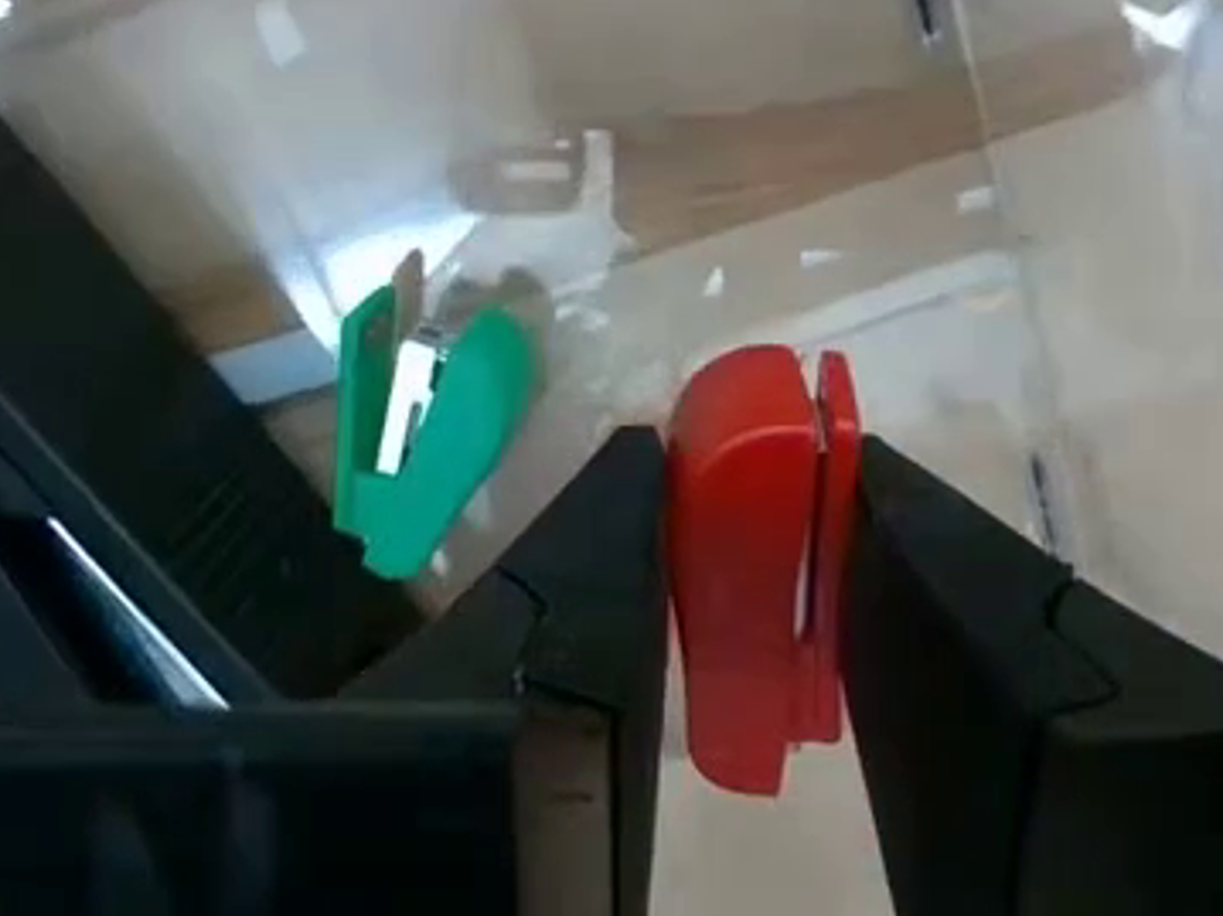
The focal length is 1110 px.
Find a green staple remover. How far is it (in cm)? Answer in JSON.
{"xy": [424, 417], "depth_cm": 15.2}
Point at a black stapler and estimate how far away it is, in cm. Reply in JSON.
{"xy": [25, 420], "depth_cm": 14.1}
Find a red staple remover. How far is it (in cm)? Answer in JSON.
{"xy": [747, 560], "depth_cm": 9.6}
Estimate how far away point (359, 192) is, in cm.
16.2
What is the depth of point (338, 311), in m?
0.17
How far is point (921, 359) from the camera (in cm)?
16.0
